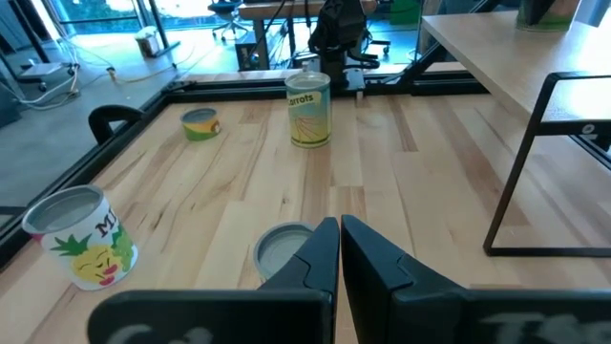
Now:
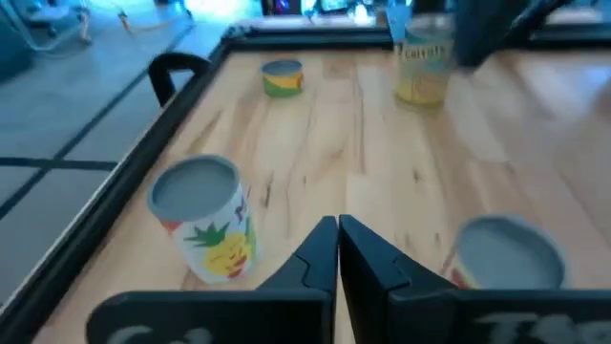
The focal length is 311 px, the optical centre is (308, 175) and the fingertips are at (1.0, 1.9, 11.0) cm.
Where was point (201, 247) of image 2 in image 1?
[66, 256]
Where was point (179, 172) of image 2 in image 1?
[59, 199]
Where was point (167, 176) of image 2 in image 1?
[49, 202]
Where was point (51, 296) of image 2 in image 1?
out of view
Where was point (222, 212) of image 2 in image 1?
[80, 226]
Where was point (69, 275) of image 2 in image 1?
out of view
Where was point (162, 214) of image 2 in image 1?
[33, 230]
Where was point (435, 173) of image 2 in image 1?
[301, 197]
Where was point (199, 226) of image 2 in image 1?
[59, 237]
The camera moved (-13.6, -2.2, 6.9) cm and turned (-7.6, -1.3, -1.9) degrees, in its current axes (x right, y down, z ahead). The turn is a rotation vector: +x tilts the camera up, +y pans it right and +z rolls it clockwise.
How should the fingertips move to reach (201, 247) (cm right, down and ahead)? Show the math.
Match in image 1: (66, 256)
Lens distortion: small
With the camera's turn undone = (66, 256) rotated by (7.6, 1.3, 1.9) degrees = (81, 205)
Shift in x = 81 − 201 = -120 px
Pixels from centre = 81 − 308 = -227 px
Depth = (focal length × move right − pixels from centre × move ahead) ÷ shift = (311 × (-13.6) − (-227) × 6.9) ÷ (-120) = (-4229.6 − (-1566.3)) ÷ (-120) = -2663.3 ÷ (-120) = 22.2 cm
Right of the camera = (x − centre x) × depth ÷ focal length = (201 − 308) × 22.2 ÷ 311 = -7.6 cm
Down from the camera = (y − centre y) × depth ÷ focal length = (247 − 175) × 22.2 ÷ 311 = 5.1 cm
Offset = (right, down, depth) − fingertips = (-7.6, 5.1, 22.2) − (1.0, 1.9, 11.0) = (-8.6, 3.2, 11.2) cm
Would the fingertips close on that exact spot? no
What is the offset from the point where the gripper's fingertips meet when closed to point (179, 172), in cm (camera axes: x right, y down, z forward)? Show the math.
Match in image 1: (59, 199)
Lens distortion: small
With the camera's turn undone = (59, 199) rotated by (7.6, 1.3, 1.9) degrees = (70, 150)
Shift in x = 70 − 179 = -109 px
Pixels from centre = 70 − 308 = -238 px
Depth = (focal length × move right − pixels from centre × move ahead) ÷ shift = (311 × (-13.6) − (-238) × 6.9) ÷ (-109) = (-4229.6 − (-1642.2)) ÷ (-109) = -2587.4 ÷ (-109) = 23.7 cm
Right of the camera = (x − centre x) × depth ÷ focal length = (179 − 308) × 23.7 ÷ 311 = -9.8 cm
Down from the camera = (y − centre y) × depth ÷ focal length = (172 − 175) × 23.7 ÷ 311 = -0.2 cm
Offset = (right, down, depth) − fingertips = (-9.8, -0.2, 23.7) − (1.0, 1.9, 11.0) = (-10.8, -2.1, 12.7) cm
Would the fingertips close on that exact spot? no
